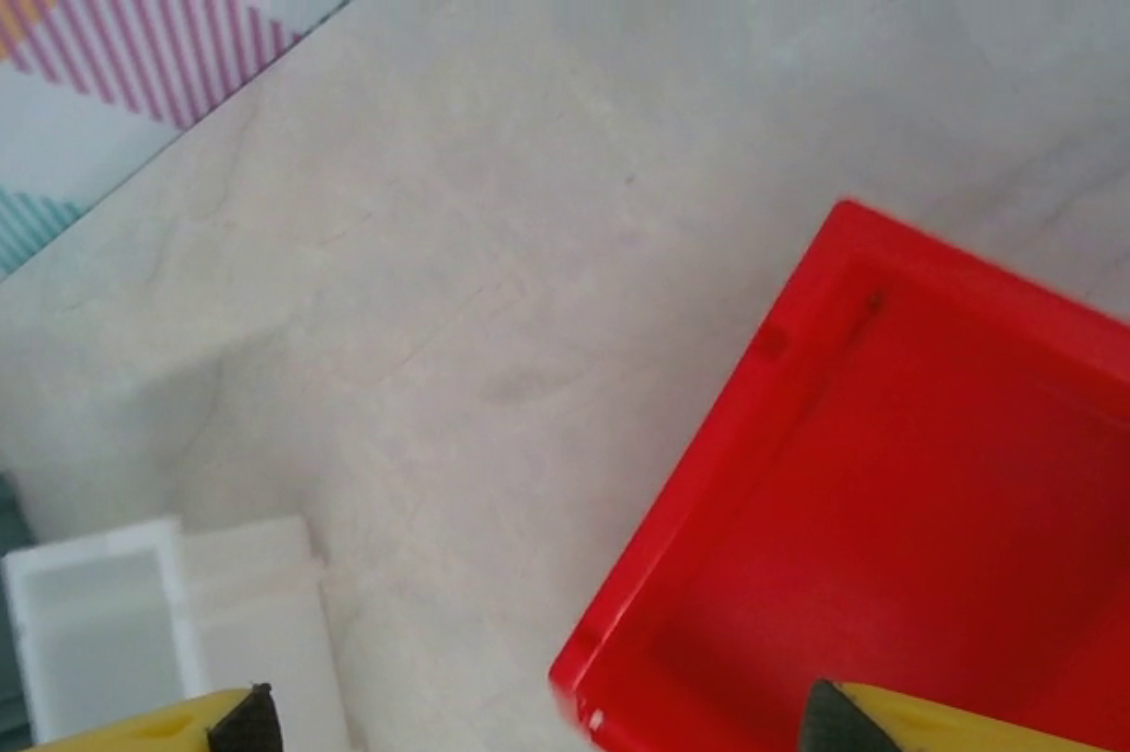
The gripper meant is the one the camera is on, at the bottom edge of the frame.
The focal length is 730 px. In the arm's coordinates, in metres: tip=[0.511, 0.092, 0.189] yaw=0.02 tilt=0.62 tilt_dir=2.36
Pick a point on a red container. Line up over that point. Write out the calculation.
Red container: at (893, 509)
Spot straight below the gripper: (764, 538)
Offset right in the image ≈ 0.038 m
Offset up in the image ≈ 0.011 m
Image right, in the arm's axes = (cos(yaw), sin(yaw)) = (cos(0.02), sin(0.02)) = (1.000, 0.020)
Image up, in the arm's axes = (-sin(yaw), cos(yaw)) = (-0.020, 1.000)
Move = offset right * image right + offset up * image up = 0.038 * (1.000, 0.020) + 0.011 * (-0.020, 1.000) = (0.038, 0.012) m
Target = tip + move = (0.511, 0.092) + (0.038, 0.012) = (0.549, 0.104) m
Length of the move = sqrt(0.038^2 + 0.012^2) = 0.040 m
Already lined up (within 0.02 m)? 0.040 >= 0.02, so no
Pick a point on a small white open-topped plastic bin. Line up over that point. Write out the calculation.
Small white open-topped plastic bin: at (136, 621)
Spot straight below the gripper: (764, 538)
Offset right in the image ≈ -0.256 m
Offset up in the image ≈ -0.043 m
Image right, in the arm's axes = (cos(yaw), sin(yaw)) = (cos(0.02), sin(0.02)) = (1.000, 0.020)
Image up, in the arm's axes = (-sin(yaw), cos(yaw)) = (-0.020, 1.000)
Move = offset right * image right + offset up * image up = -0.256 * (1.000, 0.020) + (-0.043) * (-0.020, 1.000) = (-0.255, -0.048) m
Target = tip + move = (0.511, 0.092) + (-0.255, -0.048) = (0.256, 0.044) m
Length of the move = sqrt((-0.255)^2 + (-0.048)^2) = 0.259 m
Already lined up (within 0.02 m)? 0.259 >= 0.02, so no
